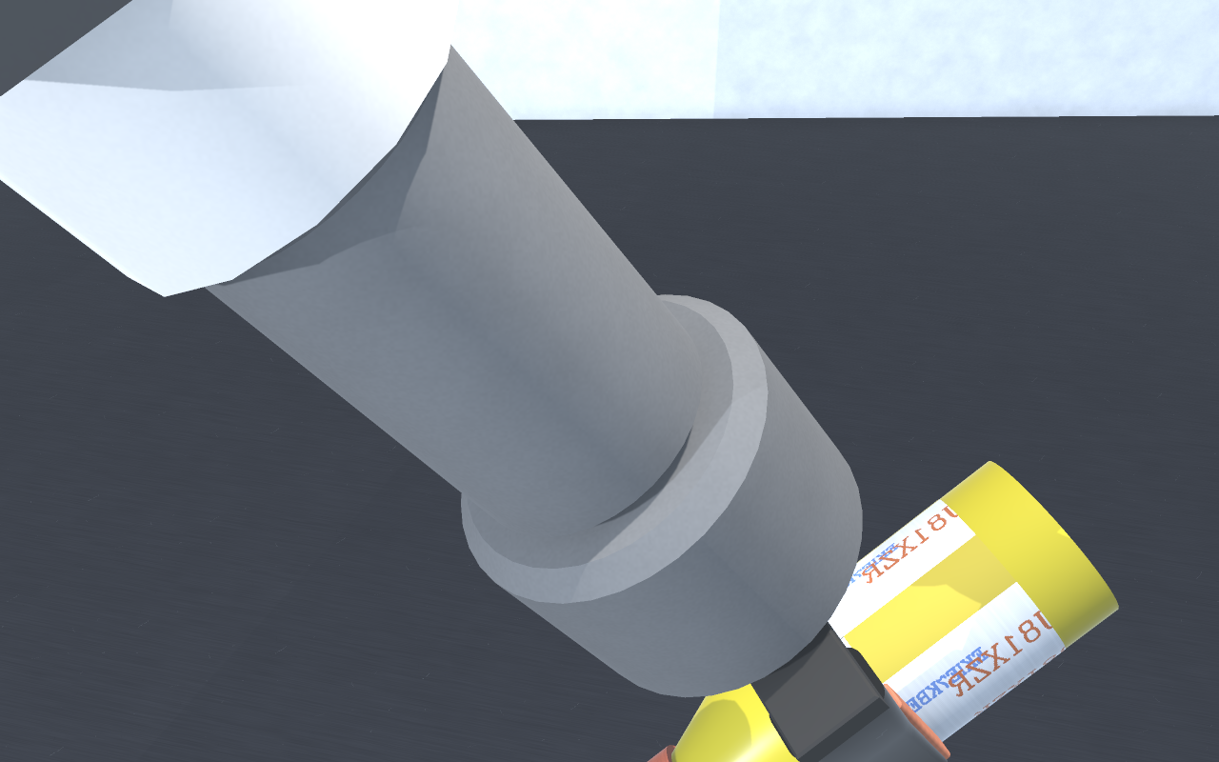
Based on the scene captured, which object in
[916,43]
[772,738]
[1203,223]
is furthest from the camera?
[916,43]

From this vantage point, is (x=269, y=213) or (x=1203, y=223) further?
(x=1203, y=223)

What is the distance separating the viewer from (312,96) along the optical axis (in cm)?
12.0

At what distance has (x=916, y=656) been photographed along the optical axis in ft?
0.833

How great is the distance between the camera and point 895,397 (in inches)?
62.89

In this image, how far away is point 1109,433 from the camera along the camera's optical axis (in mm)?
1537

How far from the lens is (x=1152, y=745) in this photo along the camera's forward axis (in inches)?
46.06

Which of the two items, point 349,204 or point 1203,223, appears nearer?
point 349,204

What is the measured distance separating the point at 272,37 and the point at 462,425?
6.2 cm

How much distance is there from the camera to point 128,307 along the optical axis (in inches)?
69.86

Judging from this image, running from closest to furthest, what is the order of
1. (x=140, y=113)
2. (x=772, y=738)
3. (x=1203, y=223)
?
(x=140, y=113) < (x=772, y=738) < (x=1203, y=223)

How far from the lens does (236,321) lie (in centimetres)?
174.4

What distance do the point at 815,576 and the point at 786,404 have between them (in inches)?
1.22

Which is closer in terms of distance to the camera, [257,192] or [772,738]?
[257,192]

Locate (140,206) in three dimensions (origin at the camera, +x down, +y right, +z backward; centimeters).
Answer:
(-1.8, -5.0, -12.1)

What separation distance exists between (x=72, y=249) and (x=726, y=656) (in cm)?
195.1

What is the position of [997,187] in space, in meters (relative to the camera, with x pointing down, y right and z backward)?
(-0.345, 0.691, -2.047)

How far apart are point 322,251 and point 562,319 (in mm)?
36

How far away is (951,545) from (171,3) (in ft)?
0.671

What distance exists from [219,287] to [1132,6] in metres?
2.325

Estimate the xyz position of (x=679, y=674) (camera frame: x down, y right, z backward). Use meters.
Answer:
(0.052, 0.012, -0.202)

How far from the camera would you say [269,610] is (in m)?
1.311

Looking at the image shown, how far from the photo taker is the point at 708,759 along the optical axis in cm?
26.7
